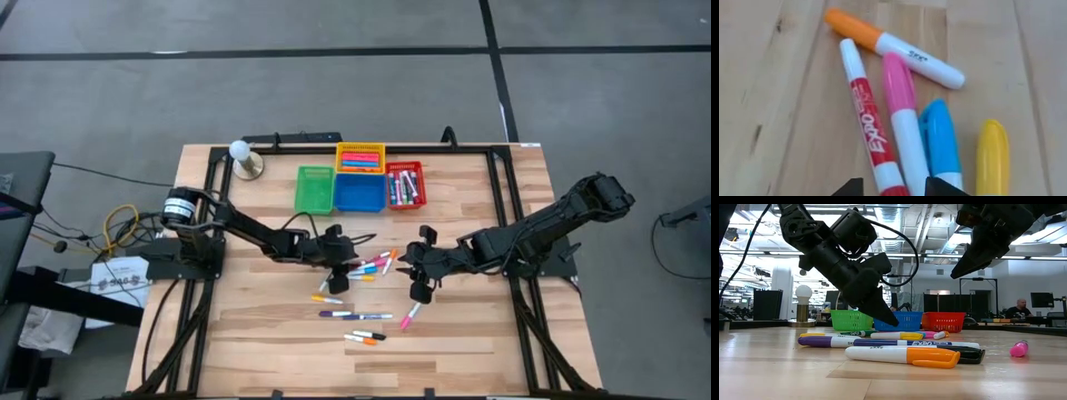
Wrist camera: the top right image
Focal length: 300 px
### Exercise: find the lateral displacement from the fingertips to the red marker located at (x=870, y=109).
Left by 0.010m

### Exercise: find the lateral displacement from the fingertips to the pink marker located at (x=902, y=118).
Right by 0.005m

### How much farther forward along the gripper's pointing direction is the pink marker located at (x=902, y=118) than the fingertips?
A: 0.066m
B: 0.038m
B: 0.038m

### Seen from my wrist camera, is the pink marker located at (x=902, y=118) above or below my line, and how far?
Up by 0.017m

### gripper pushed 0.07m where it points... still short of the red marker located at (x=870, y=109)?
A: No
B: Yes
A: No

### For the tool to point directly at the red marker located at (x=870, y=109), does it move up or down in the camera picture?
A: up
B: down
A: up

